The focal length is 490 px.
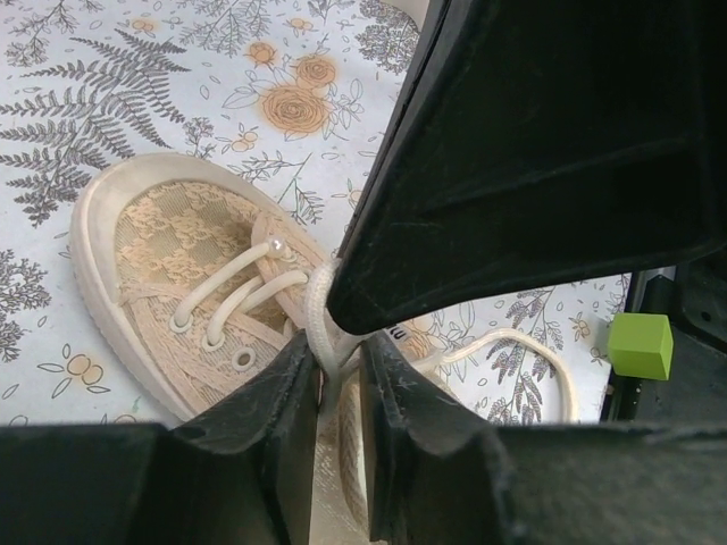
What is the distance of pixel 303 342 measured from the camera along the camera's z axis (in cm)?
12.5

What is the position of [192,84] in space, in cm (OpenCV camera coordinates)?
(-11.0, -12.0, 30.9)

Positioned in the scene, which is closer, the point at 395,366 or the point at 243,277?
the point at 395,366

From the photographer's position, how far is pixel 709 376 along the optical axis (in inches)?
10.76

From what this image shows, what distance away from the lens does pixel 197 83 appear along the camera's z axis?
0.310 m

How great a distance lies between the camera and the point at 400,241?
0.105 m

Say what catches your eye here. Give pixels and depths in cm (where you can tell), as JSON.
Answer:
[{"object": "green cube", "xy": [640, 344], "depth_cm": 25.5}, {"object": "beige lace-fabric sneaker", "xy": [161, 257]}, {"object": "floral tablecloth", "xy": [36, 101], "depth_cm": 27.8}]

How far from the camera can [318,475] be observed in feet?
0.471

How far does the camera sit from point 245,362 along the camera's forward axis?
0.166 m

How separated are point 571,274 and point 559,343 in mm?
183

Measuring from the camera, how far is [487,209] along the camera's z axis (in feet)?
0.330

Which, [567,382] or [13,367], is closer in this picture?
[13,367]

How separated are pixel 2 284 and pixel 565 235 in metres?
0.245

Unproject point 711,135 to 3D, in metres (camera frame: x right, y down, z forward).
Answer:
(0.057, -0.022, 0.081)

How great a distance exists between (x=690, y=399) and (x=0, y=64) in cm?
44.0

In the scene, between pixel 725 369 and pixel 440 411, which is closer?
pixel 440 411

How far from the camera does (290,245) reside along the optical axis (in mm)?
208

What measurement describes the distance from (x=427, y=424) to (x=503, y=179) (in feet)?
0.163
